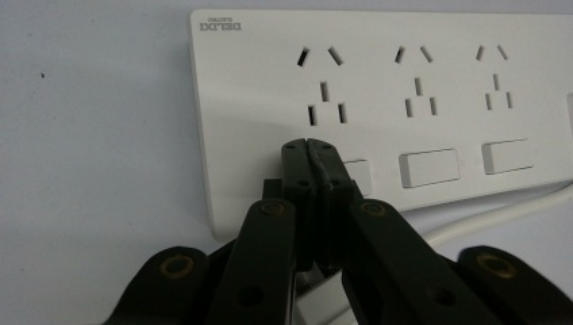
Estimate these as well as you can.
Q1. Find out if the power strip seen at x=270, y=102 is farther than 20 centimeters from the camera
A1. No

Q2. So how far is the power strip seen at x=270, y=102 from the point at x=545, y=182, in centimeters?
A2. roughly 13.9 centimeters

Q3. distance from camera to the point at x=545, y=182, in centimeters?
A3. I'd estimate 14.1 centimeters.

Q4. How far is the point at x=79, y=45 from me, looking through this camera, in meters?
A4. Roughly 0.117 meters from the viewpoint.

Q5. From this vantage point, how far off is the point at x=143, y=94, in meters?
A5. Looks like 0.122 meters.

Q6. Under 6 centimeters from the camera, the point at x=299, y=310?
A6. No

